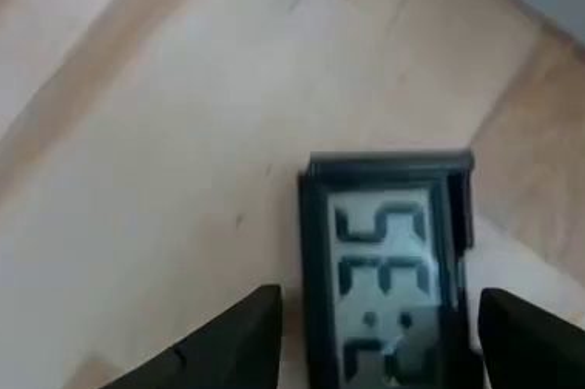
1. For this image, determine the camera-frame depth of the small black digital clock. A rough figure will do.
4 inches
